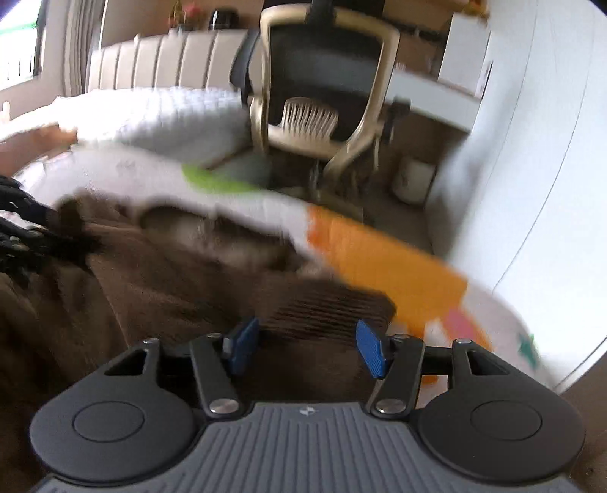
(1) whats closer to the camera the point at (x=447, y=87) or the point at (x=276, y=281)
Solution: The point at (x=276, y=281).
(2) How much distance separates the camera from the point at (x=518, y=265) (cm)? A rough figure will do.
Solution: About 59cm.
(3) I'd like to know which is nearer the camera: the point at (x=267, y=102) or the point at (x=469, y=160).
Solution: Going with the point at (x=267, y=102).
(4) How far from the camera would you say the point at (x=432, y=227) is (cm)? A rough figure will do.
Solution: Depth: 144cm.
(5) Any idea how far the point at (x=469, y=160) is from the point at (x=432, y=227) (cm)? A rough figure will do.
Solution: The distance is about 45cm.
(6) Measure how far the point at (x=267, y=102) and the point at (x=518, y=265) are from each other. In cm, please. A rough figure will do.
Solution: approx 97cm
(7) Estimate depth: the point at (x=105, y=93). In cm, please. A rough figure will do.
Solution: Looks like 115cm.
